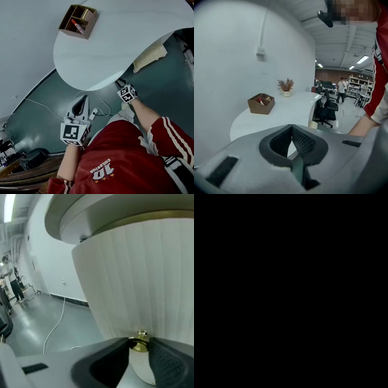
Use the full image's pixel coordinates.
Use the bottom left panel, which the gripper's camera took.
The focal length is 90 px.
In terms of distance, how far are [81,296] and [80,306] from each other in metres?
0.158

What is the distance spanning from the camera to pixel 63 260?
1.470 meters

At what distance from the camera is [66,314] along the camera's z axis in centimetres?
146.9

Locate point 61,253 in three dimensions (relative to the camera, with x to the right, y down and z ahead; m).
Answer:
(-0.544, -0.532, 1.445)

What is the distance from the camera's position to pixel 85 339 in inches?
36.23

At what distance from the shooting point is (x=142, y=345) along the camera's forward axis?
9.3cm

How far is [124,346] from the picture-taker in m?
0.094

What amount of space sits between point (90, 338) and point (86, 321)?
0.273 meters

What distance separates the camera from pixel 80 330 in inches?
41.91

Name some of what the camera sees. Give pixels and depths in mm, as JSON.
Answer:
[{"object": "gold knob", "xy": [139, 342], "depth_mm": 95}]

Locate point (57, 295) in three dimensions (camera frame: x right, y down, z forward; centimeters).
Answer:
(-84.4, 10.3, 213.6)

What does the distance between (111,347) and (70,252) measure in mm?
1383

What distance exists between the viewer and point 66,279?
5.290ft

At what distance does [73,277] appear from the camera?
1452 millimetres

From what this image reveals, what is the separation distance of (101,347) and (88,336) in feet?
3.131
